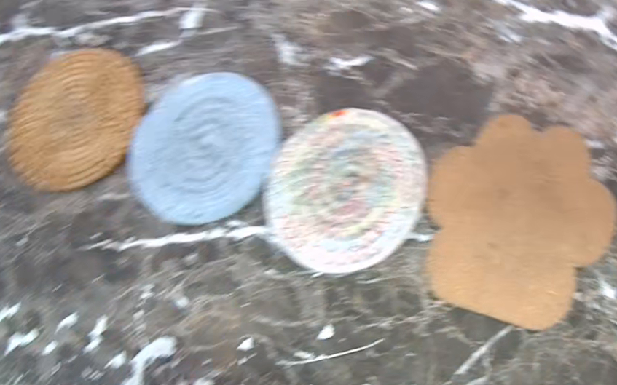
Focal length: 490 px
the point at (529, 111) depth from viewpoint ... 299 mm.
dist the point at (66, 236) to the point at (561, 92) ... 353 mm.
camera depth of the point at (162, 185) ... 378 mm.
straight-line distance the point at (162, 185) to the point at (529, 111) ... 254 mm.
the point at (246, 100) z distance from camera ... 374 mm.
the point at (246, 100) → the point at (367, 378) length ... 198 mm.
